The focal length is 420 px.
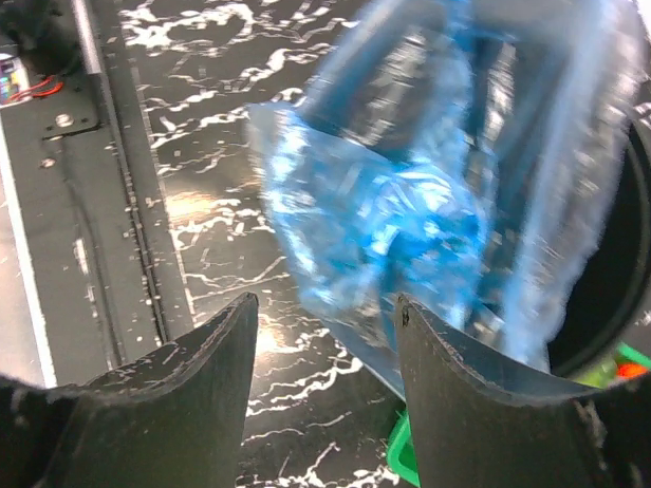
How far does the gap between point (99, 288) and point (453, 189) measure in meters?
0.424

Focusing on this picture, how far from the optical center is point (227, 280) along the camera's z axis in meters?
0.495

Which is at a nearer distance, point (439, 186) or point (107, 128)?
point (439, 186)

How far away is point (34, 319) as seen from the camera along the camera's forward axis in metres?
0.470

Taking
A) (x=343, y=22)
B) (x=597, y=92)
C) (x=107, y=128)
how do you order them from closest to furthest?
(x=597, y=92) < (x=107, y=128) < (x=343, y=22)

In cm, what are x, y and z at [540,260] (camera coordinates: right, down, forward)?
(9.7, 0.7, 18.4)

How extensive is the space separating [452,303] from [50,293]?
45.9 centimetres

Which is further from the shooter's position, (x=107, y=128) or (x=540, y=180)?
(x=107, y=128)

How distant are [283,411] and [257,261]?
0.179 m

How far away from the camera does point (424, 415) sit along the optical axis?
0.105 m

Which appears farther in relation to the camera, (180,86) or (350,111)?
(180,86)

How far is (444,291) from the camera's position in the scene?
0.761 ft

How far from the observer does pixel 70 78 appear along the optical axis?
1.659 ft

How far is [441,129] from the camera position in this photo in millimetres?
239

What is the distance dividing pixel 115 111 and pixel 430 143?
43.4 cm

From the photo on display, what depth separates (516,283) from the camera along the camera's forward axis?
0.635ft

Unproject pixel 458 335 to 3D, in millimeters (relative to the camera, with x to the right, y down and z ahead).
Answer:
(33, 23, 102)

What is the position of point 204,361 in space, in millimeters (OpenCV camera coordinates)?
(-25, 25, 87)

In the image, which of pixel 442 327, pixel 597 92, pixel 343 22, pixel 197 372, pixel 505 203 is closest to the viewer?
pixel 197 372

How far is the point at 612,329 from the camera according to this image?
24.6 centimetres

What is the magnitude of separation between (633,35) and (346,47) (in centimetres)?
11.6

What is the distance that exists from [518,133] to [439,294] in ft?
0.309

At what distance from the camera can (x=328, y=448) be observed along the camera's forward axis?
0.477 meters
